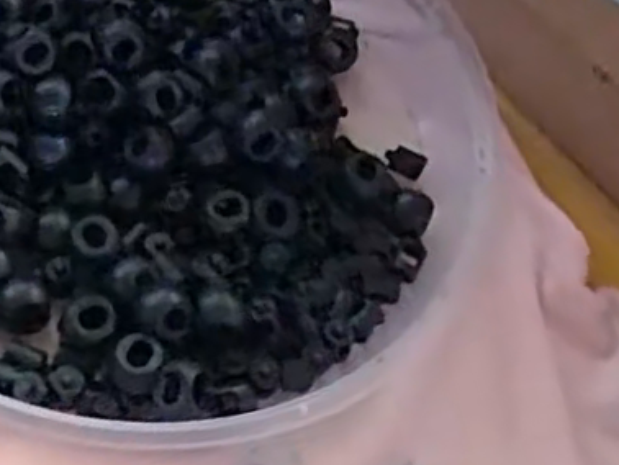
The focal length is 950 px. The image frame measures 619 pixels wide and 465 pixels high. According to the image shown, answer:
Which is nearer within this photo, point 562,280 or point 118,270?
point 118,270

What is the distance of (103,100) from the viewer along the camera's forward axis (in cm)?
31.4

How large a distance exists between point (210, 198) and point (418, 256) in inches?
2.93

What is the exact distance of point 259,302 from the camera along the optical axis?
0.30m

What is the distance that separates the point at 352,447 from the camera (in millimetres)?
300

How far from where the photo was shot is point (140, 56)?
1.050ft

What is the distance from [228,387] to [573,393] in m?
0.12

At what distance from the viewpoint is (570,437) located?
1.063ft

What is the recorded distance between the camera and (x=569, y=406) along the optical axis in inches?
12.95

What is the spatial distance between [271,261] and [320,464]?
2.49 inches

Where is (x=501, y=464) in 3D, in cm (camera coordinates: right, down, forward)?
(5.8, 7.1, 31.3)

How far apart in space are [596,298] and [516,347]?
0.109 feet

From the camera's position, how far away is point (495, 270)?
0.34m

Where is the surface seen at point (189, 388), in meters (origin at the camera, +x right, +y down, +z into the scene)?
(-0.035, 0.045, 0.274)

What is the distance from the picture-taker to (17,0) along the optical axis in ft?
1.06

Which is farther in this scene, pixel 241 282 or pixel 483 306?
pixel 483 306

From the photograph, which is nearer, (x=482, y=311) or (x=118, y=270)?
(x=118, y=270)

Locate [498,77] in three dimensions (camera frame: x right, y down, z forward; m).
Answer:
(0.075, -0.063, 0.398)

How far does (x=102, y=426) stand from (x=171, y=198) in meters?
0.08

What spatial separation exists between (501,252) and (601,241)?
0.06 m

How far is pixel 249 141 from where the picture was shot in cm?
31.7
